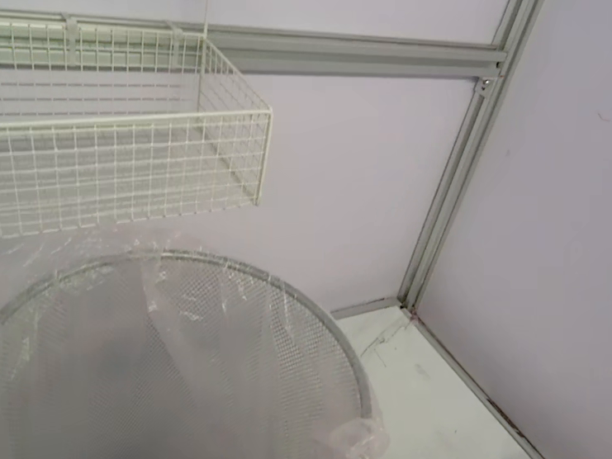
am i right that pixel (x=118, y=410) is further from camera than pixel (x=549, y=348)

No.

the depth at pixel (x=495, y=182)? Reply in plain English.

Somewhere near 84.0 cm.

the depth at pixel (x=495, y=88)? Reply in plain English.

It's 80.8 cm away.

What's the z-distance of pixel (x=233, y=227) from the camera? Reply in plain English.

Roughly 72.6 cm.

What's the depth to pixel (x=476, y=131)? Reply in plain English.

I'd estimate 84.0 cm.

